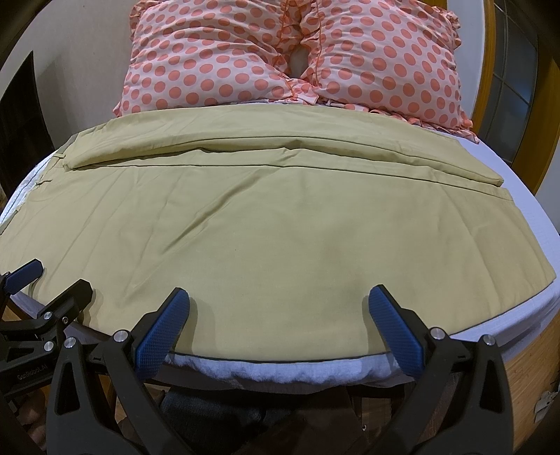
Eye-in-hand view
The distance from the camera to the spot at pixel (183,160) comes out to 22 centimetres.
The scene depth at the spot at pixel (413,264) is 13 centimetres.
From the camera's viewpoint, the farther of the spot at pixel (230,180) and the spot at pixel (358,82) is the spot at pixel (358,82).
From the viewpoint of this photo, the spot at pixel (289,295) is 12 centimetres away.
